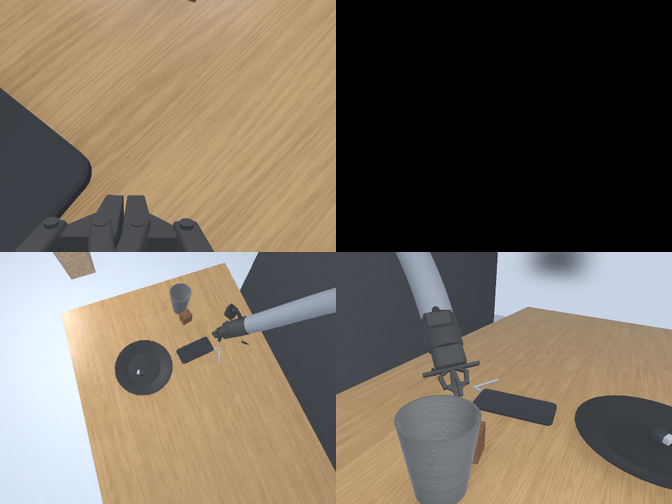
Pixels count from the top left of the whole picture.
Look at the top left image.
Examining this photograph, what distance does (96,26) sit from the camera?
18.7 cm

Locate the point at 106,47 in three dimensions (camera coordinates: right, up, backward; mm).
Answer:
(-33, 41, -180)

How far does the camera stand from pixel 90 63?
177 millimetres

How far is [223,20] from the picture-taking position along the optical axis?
17.9 centimetres

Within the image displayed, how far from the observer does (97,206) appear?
0.145 m

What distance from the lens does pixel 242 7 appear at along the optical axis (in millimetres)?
181

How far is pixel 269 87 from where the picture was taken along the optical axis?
16.0cm

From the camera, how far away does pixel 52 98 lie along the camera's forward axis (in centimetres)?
17.0

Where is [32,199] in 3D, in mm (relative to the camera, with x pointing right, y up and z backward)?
(-58, -31, -140)

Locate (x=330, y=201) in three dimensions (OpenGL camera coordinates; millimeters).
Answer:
(64, -30, -136)

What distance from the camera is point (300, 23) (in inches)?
6.80

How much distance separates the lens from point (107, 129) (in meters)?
0.160
